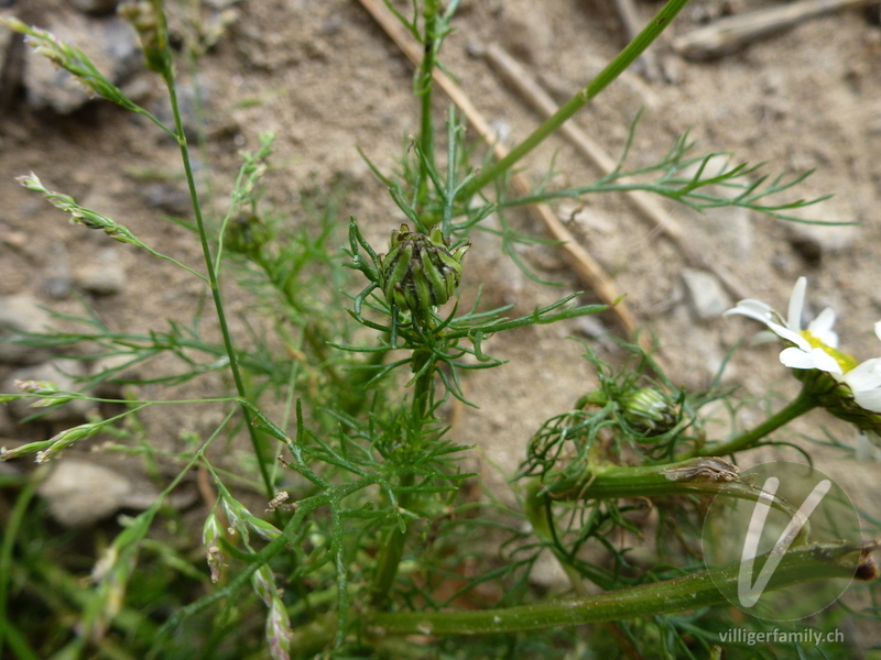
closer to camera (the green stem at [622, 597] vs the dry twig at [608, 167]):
the green stem
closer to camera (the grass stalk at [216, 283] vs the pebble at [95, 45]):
the grass stalk
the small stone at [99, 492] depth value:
13.4 centimetres
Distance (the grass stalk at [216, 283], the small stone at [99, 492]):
7.1 centimetres
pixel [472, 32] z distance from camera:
15.4 centimetres
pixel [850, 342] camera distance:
14.9 centimetres
